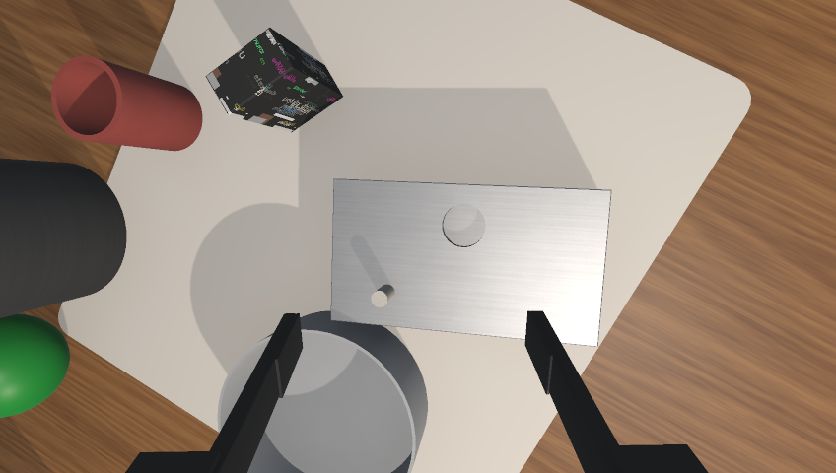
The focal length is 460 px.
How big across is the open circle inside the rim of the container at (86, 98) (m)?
0.04
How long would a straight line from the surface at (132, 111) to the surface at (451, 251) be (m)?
0.18
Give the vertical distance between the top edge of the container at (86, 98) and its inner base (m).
0.06
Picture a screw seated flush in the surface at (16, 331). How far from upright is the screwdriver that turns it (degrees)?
77
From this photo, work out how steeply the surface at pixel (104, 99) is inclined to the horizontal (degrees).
90
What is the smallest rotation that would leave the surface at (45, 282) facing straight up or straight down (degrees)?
90
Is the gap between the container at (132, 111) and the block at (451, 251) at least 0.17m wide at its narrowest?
No.
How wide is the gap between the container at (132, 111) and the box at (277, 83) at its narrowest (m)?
0.05
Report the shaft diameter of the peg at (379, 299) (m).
0.01
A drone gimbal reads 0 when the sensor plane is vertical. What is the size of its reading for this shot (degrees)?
78
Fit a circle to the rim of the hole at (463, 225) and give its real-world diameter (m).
0.02
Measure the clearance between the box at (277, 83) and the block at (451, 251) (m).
0.05
